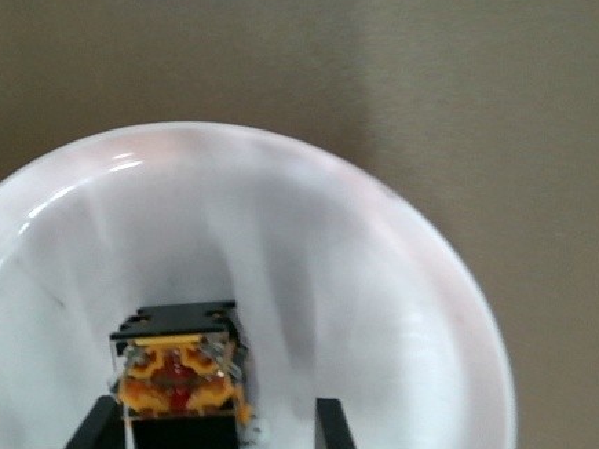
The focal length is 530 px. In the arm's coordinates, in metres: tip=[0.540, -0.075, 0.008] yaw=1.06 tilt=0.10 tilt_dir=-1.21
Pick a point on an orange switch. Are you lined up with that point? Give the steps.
Orange switch: at (179, 395)
Where the gripper would land: (223, 426)
Error right in the picture ≈ -0.010 m
Error up in the picture ≈ 0.017 m
Picture right, in the arm's axes = (cos(yaw), sin(yaw)) = (cos(1.06), sin(1.06)) = (0.489, 0.872)
Picture up, in the arm's axes = (-sin(yaw), cos(yaw)) = (-0.872, 0.489)
Move = error right × picture right + error up × picture up = -0.010 × (0.489, 0.872) + 0.017 × (-0.872, 0.489) = (-0.020, 0.000) m
Target = tip + move = (0.540, -0.075) + (-0.020, 0.000) = (0.520, -0.075) m
Length of the move = √((-0.020)² + 0.000²) = 0.02000 m
Lined up (within 0.02 m)? 0.02000 ≥ 0.02, so no
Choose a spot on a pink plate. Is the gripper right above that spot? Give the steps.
Pink plate: at (393, 258)
Where the gripper would land: (223, 426)
Error right in the picture ≈ 0.051 m
Error up in the picture ≈ 0.052 m
Picture right, in the arm's axes = (cos(yaw), sin(yaw)) = (cos(1.06), sin(1.06)) = (0.489, 0.872)
Picture up, in the arm's axes = (-sin(yaw), cos(yaw)) = (-0.872, 0.489)
Move = error right × picture right + error up × picture up = 0.051 × (0.489, 0.872) + 0.052 × (-0.872, 0.489) = (-0.020, 0.070) m
Target = tip + move = (0.540, -0.075) + (-0.020, 0.070) = (0.520, -0.005) m
Length of the move = √((-0.020)² + 0.070²) = 0.073 m
Lined up (within 0.02 m)? 0.073 ≥ 0.02, so no
